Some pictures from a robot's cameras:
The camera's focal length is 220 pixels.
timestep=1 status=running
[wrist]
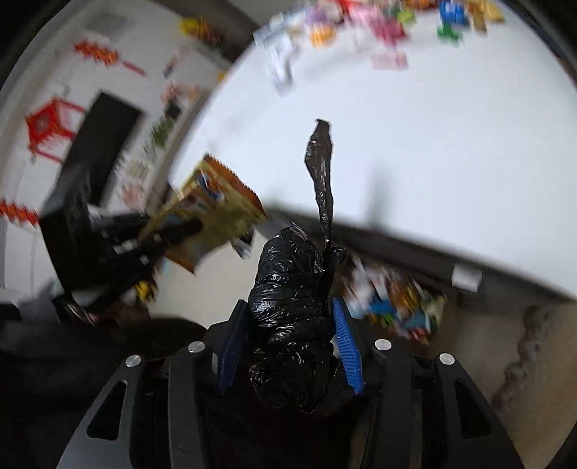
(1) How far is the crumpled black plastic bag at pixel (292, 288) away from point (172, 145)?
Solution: 266.6 cm
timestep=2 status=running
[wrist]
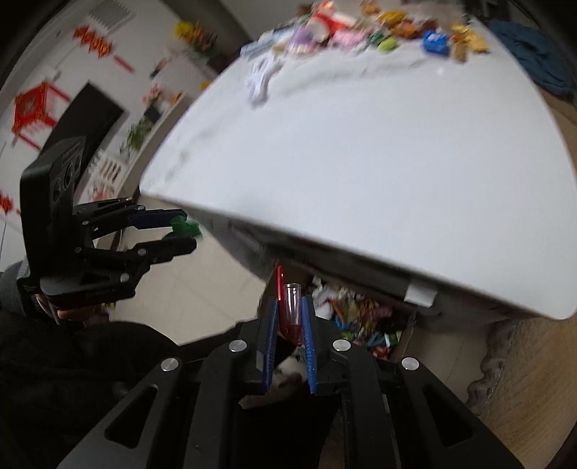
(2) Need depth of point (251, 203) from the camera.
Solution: 22.5 cm
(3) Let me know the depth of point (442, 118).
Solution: 16.1 cm
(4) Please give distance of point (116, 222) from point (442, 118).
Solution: 34.1 cm
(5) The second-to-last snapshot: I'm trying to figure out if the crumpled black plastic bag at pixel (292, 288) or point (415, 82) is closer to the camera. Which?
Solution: the crumpled black plastic bag at pixel (292, 288)
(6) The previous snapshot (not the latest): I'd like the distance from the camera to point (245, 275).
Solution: 125.4 cm
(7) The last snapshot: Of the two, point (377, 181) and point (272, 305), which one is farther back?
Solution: point (377, 181)
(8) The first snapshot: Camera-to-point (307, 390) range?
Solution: 9.2 cm
